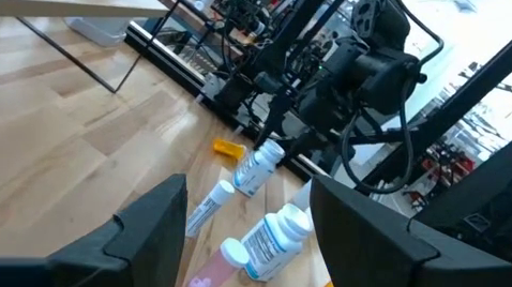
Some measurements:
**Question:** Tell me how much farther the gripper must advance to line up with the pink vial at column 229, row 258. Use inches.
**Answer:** 5.4 inches

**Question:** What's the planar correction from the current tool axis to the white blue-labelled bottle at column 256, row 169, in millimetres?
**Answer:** right by 37 millimetres, then down by 178 millimetres

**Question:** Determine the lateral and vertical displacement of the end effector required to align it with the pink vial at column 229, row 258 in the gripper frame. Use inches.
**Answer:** left by 0.2 inches, then down by 5.5 inches

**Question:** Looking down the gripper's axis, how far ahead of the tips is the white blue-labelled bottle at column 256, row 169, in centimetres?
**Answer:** 37.8 centimetres

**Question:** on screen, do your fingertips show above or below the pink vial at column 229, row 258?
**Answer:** above

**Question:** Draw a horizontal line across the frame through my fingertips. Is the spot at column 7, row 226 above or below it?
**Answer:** below

